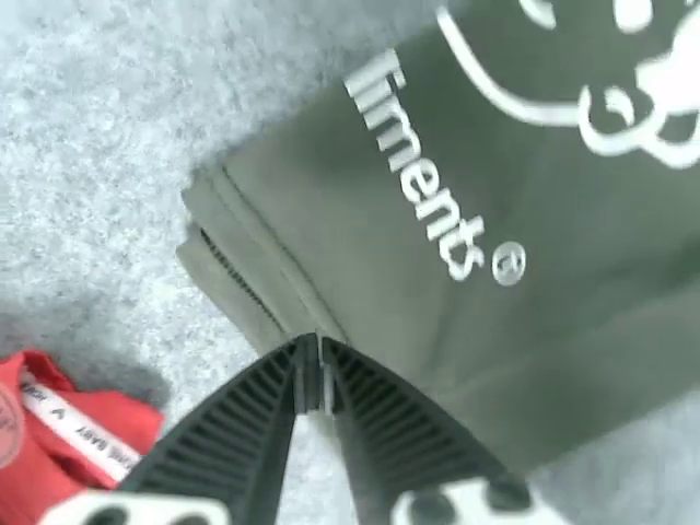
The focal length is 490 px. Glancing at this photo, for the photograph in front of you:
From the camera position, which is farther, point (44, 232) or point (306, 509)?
point (306, 509)

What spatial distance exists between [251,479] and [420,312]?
0.371 ft

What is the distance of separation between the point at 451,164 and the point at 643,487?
164 mm

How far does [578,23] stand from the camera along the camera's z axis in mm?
162

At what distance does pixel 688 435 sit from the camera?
0.205 meters

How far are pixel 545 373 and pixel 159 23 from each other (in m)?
0.185

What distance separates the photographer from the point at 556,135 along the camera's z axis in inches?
6.74

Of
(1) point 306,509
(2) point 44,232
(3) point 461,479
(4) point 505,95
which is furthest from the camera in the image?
(1) point 306,509

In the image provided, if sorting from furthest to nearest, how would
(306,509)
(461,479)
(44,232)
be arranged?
(306,509)
(44,232)
(461,479)

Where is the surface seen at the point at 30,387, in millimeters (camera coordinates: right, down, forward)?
(-120, 47, 187)

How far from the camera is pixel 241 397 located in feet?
0.341

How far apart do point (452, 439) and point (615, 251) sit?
12.0 centimetres

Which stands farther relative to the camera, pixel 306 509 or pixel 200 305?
pixel 306 509

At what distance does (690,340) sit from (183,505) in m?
0.184

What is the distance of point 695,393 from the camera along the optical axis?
19.8 centimetres

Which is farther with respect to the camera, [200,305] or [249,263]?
[200,305]

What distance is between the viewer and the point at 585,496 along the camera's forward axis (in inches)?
8.47

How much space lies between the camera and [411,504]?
7.4 centimetres

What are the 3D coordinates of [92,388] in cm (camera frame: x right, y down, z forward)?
(-10.6, 5.2, 20.5)

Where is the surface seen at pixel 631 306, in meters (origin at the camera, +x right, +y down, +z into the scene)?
(0.103, 0.016, 0.179)

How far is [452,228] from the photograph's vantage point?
177 millimetres

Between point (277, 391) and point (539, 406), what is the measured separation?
0.121m

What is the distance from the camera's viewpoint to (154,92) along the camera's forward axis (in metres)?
0.174
